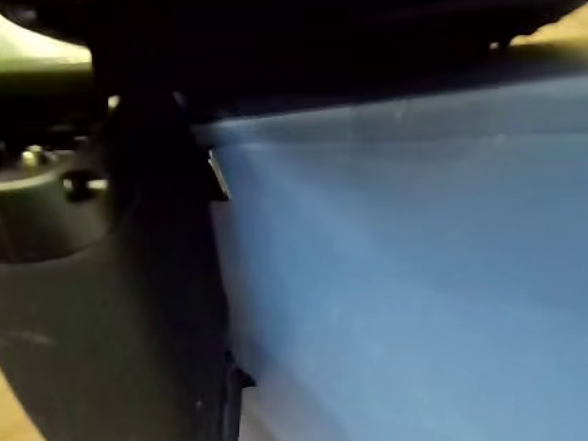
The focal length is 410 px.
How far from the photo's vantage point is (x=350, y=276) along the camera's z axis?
0.06 metres

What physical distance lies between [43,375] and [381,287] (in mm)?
49

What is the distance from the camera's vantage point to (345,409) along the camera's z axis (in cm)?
7.9

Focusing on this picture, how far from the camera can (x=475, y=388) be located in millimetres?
62

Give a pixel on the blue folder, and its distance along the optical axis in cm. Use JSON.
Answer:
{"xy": [464, 279], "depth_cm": 5.5}

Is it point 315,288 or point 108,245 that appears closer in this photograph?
point 108,245

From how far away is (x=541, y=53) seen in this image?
0.05 meters

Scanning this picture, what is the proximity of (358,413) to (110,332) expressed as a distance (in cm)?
4.9

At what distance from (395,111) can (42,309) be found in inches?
1.94

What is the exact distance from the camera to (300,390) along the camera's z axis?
0.273 feet

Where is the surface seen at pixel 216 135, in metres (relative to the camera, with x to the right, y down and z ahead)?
(-0.012, -0.013, 0.062)

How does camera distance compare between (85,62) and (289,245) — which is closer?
(85,62)

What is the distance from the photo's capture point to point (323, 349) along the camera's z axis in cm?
7.5

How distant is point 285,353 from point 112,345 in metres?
0.04

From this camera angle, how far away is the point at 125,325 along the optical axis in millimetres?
52

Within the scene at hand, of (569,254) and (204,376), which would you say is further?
(204,376)

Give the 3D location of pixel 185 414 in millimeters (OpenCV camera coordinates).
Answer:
(-17, 31, 65)

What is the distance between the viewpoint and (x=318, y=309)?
0.07m
